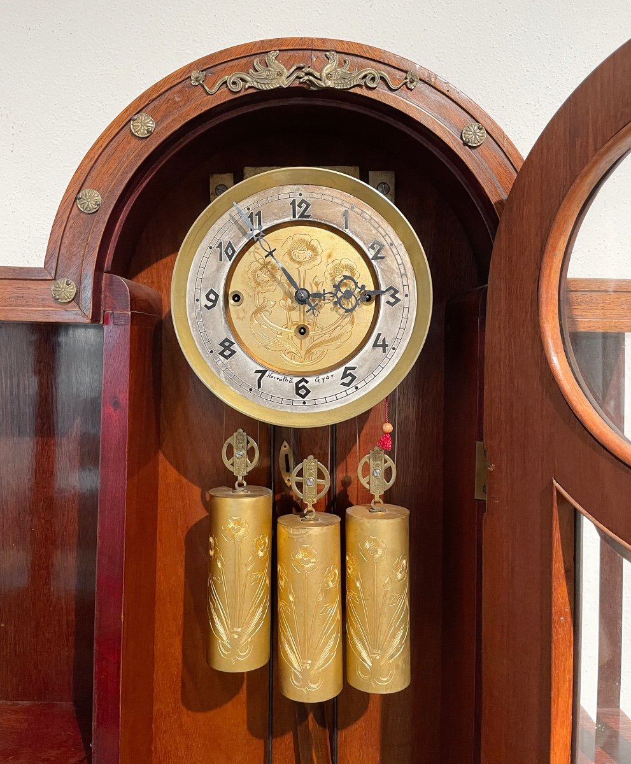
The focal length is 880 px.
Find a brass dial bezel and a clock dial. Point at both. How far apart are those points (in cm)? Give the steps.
Brass dial bezel: at (332, 183), depth ~ 83.9 cm
Clock dial: at (300, 295), depth ~ 84.5 cm
Gap across the image ~ 11.1 cm
Depth gap = 84.5 - 83.9 = 0.6 cm
Distance = sqrt(gap across the image**2 + depth gap**2) = sqrt(11.1**2 + 0.6**2) = 11.1 cm
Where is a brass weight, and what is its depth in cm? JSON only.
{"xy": [378, 587], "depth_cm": 85.0}
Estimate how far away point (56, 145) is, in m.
1.070
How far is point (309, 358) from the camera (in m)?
0.850
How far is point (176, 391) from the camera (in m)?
0.965
